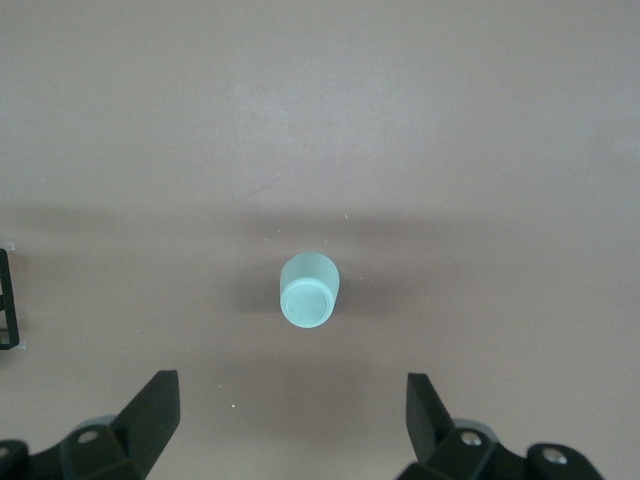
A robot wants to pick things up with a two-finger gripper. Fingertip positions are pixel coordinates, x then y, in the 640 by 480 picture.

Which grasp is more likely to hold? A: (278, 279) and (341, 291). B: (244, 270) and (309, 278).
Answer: A

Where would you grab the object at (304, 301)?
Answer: [[274, 284], [343, 293]]

